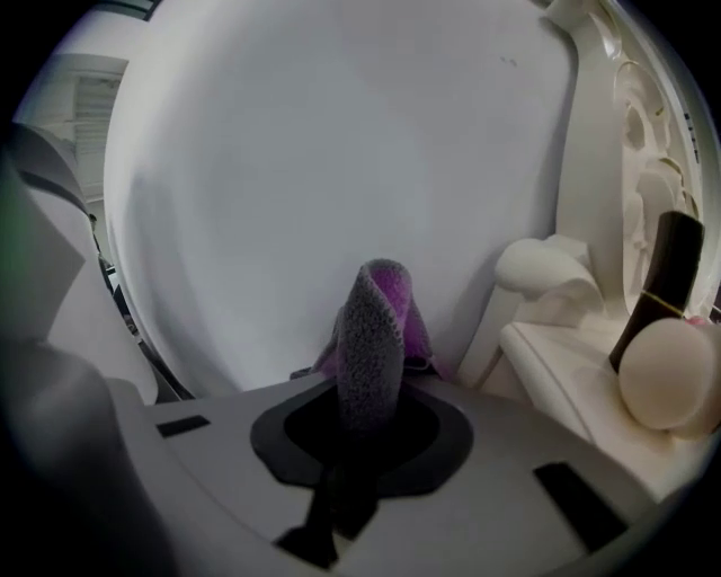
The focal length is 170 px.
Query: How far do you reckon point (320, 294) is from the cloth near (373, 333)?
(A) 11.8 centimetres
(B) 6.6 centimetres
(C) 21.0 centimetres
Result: B
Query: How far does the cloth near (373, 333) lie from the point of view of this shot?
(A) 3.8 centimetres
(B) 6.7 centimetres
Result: B
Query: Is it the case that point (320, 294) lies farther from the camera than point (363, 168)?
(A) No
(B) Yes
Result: B
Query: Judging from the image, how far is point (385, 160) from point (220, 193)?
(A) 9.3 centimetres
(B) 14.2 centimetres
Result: B
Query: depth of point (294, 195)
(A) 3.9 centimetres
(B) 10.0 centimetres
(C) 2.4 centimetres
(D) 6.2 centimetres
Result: B
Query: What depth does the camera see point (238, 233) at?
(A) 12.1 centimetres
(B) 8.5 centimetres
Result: A
